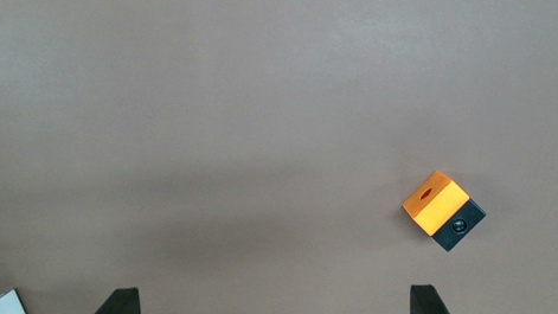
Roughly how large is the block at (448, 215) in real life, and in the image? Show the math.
Physical span ≈ 8.8 cm
Edge pixels: (420, 187), (467, 234)
Span in pixels = √((467 - 420)² + (234 - 187)²) = 66 px
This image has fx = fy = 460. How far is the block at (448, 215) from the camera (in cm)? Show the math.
Distance = focal length · physical span / span in pixels = 460 · 8.8 / 66 = 61.3 cm
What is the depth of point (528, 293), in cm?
67.4
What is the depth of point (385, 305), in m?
0.68
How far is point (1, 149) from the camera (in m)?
0.66
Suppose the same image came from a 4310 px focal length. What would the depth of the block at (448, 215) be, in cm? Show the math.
Distance = focal length · physical span / span in pixels = 4310 · 8.8 / 66 = 574.7 cm
